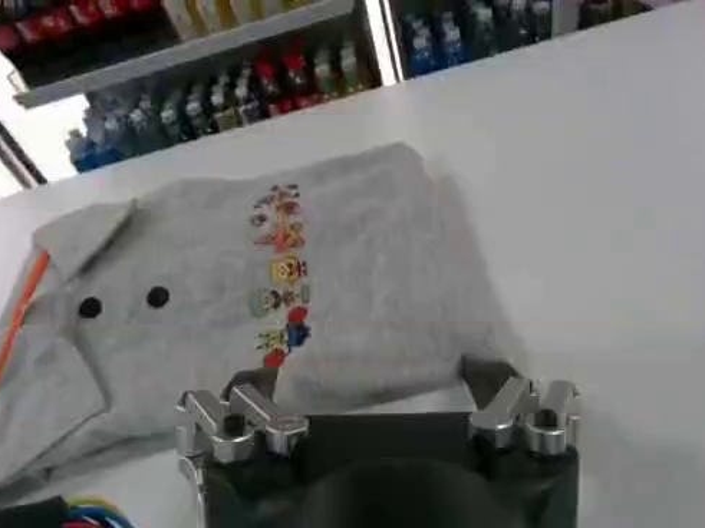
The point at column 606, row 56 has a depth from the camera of 42.1 cm.
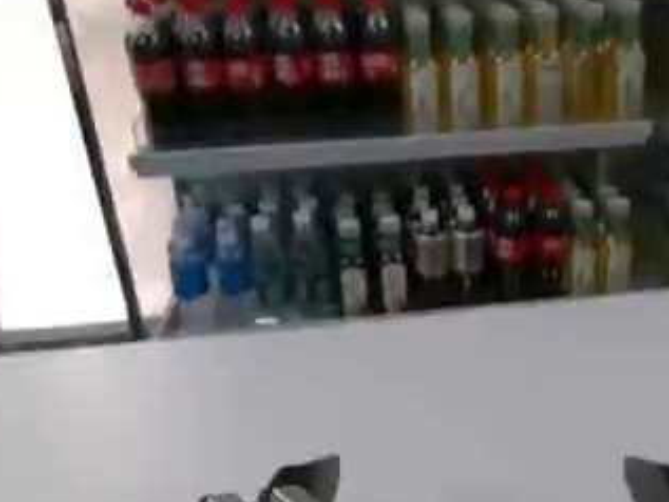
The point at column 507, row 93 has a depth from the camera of 117.5 cm.
